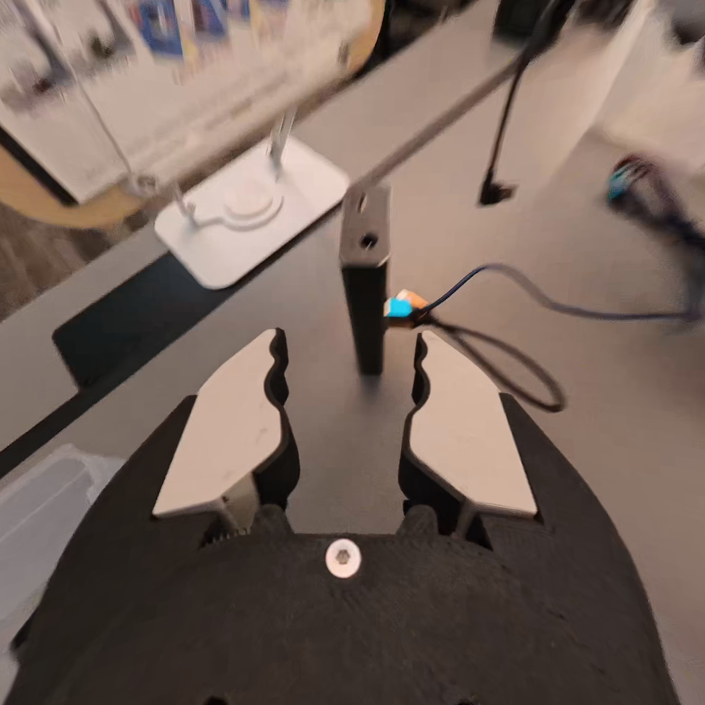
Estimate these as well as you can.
Q1. camera to pixel (170, 403) distance pls
Tell me briefly.
A1. Maybe 0.297 meters.

Q2. Guess how far pixel (74, 637) is from the lens. Tell me briefly.
A2. 0.045 meters from the camera.

Q3. Depth to pixel (36, 336), please. Answer in a sentence.
A3. It's 0.341 meters away.

Q4. Compute the depth of pixel (202, 272) in camera coordinates. Answer in a sentence.
A4. The depth is 0.350 meters.

Q5. Can you tell how far pixel (401, 287) is from the camera? Tell me briefly.
A5. Looks like 0.324 meters.

Q6. Depth to pixel (248, 341), please. Tell me briefly.
A6. Close to 0.316 meters.

Q7. distance camera pixel (672, 174)
Tell me briefly.
A7. Roughly 0.345 meters from the viewpoint.

Q8. Based on this photo, what's the distance between pixel (202, 272) and pixel (248, 341)? Tell me briefly.
A8. Estimated: 0.112 meters.

